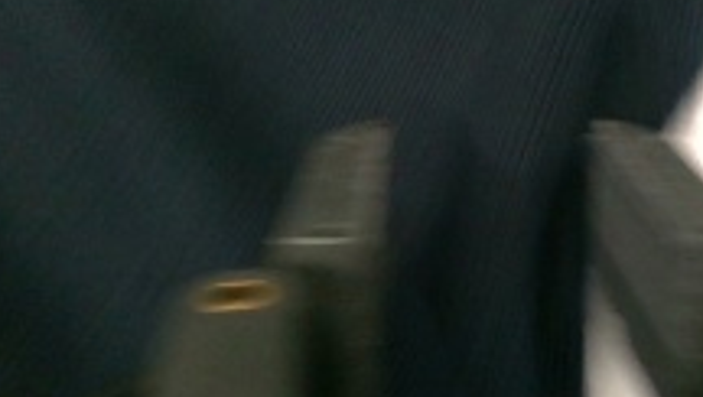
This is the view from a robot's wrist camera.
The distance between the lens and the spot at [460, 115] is 14.0 centimeters.
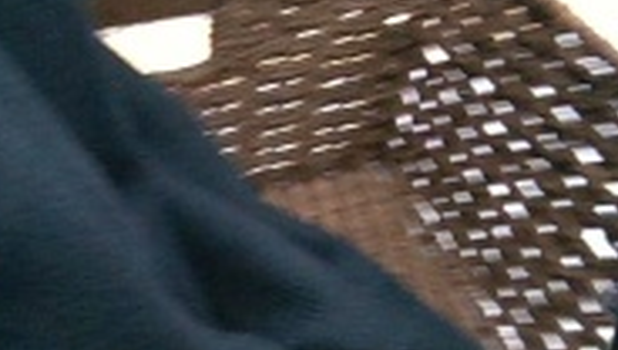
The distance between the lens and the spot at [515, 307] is 27.9 centimeters.
